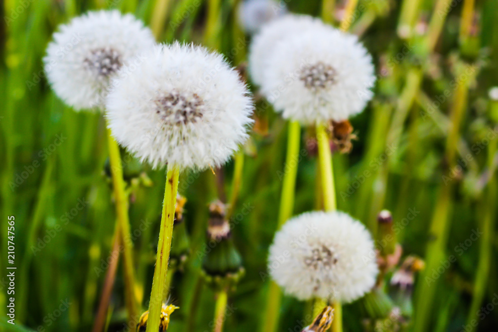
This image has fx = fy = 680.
Q1. How wide must the gripper open to fit around the dandelion stem located at column 123, row 225? Tell me briefly.
A1. Around 0.004 m, I'd say.

Q2. How wide must the gripper open to fit around the white fluffy sphere located at column 180, row 108? Tell me briefly.
A2. Around 0.045 m, I'd say.

Q3. Quick one: the white fluffy sphere located at column 180, row 108 or the dandelion stem located at column 123, row 225, which is farther out from the camera? Answer in a sentence.
A3. The dandelion stem is farther.

